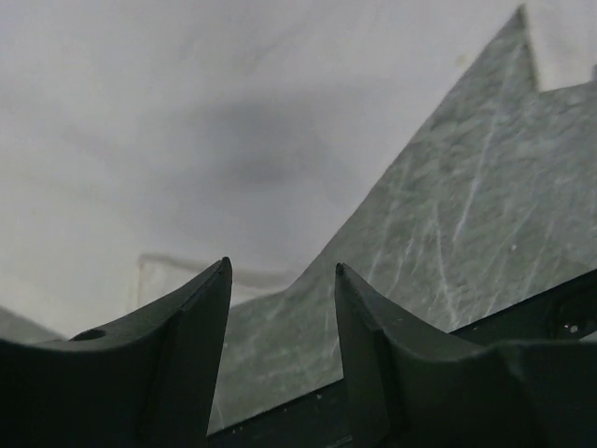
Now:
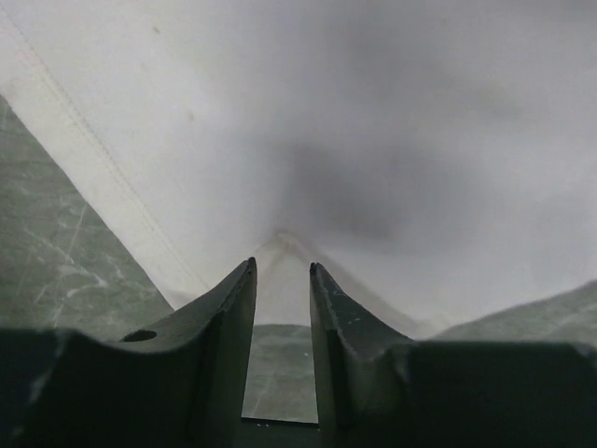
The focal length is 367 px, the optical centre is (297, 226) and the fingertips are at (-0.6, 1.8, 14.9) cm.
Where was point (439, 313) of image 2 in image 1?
[291, 260]
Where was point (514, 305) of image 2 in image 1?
[341, 229]
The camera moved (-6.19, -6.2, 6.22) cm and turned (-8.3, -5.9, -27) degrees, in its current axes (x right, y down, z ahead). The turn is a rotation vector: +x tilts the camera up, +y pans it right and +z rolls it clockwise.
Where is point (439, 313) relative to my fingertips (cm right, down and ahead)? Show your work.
Same point in image 1: (291, 260)
Lens distortion: small
Corrected for the turn = (291, 260) rotated by (8.3, 5.9, 27) degrees = (325, 211)
Shift in x = 325 - 439 = -114 px
Pixels from centre = 325 - 297 = 28 px
Depth = (focal length · move right - pixels from centre · move ahead) / shift = (367 · (-6.19) - 28 · 6.22) / (-114) = (-2271.73 - 174.16) / (-114) = -2445.89 / (-114) = 21.5 cm
Right of the camera = (x - centre x) · depth / focal length = (439 - 297) · 21.5 / 367 = 8.3 cm
Down from the camera = (y - centre y) · depth / focal length = (313 - 226) · 21.5 / 367 = 5.1 cm
From the fingertips = (right, down, depth) - fingertips = (8.3, 5.1, 21.5) - (-0.6, 1.8, 14.9) = (8.9, 3.3, 6.6) cm
Between the fingers? no
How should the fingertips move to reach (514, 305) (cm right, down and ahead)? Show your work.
Same point in image 1: (341, 229)
Lens distortion: small
Corrected for the turn = (341, 229) rotated by (8.3, 5.9, 27) degrees = (385, 206)
Shift in x = 385 - 514 = -129 px
Pixels from centre = 385 - 297 = 88 px
Depth = (focal length · move right - pixels from centre · move ahead) / shift = (367 · (-6.19) - 88 · 6.22) / (-129) = (-2271.73 - 547.36) / (-129) = -2819.09 / (-129) = 21.9 cm
Right of the camera ≈ 13.2 cm
Down from the camera ≈ 4.8 cm
From the fingertips = (right, down, depth) - fingertips = (13.2, 4.8, 21.9) - (-0.6, 1.8, 14.9) = (13.8, 3.0, 7.0) cm
Between the fingers? no
